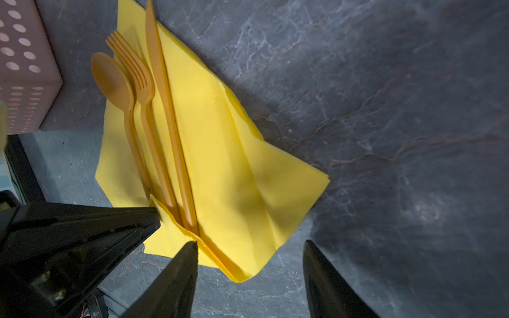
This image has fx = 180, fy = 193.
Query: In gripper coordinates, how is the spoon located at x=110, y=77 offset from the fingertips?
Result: 116 millimetres to the left, then 73 millimetres up, then 100 millimetres forward
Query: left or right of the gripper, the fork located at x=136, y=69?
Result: left
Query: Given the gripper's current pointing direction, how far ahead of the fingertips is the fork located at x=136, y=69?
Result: 94 millimetres
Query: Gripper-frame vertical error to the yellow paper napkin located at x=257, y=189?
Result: 21 millimetres up
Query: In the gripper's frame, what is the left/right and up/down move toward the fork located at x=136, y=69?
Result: 88 millimetres to the left, then 79 millimetres up
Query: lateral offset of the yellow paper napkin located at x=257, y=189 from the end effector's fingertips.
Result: 6 millimetres to the right
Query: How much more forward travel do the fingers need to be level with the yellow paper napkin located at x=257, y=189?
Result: 25 millimetres
